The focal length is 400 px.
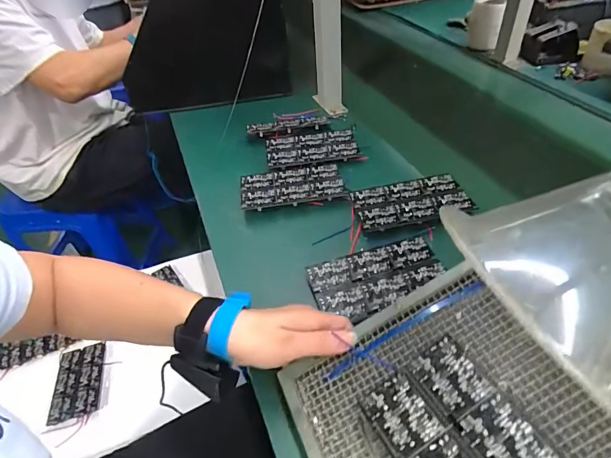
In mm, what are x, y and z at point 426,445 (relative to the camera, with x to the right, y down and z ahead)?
(85, 153, 280)

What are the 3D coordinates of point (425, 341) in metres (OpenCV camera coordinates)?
(0.102, 0.096, 0.336)

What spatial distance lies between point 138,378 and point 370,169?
0.62 metres

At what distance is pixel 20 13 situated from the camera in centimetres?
72.2

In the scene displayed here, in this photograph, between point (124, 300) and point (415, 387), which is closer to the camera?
point (415, 387)

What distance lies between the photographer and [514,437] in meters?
0.26

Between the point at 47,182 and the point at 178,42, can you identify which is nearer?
the point at 178,42

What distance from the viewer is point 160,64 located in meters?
0.85

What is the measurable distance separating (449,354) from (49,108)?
96.3 centimetres

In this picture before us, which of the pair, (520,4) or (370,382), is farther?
(520,4)

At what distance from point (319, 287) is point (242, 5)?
1.581 ft

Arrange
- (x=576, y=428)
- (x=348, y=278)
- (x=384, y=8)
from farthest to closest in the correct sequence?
(x=384, y=8) → (x=348, y=278) → (x=576, y=428)

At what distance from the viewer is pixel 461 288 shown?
13.73 inches

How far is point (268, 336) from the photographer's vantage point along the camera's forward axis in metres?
0.34

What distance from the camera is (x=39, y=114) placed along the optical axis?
0.88 metres

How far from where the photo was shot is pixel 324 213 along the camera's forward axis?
57.5 cm

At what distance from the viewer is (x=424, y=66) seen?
921 mm

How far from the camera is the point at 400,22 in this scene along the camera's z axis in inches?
46.08

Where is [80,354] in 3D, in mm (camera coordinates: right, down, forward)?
(-456, 254, 806)

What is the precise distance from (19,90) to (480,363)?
97.4 centimetres

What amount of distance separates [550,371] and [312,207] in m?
0.36

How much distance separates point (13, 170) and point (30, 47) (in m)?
0.31

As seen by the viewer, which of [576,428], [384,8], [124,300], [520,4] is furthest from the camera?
[384,8]
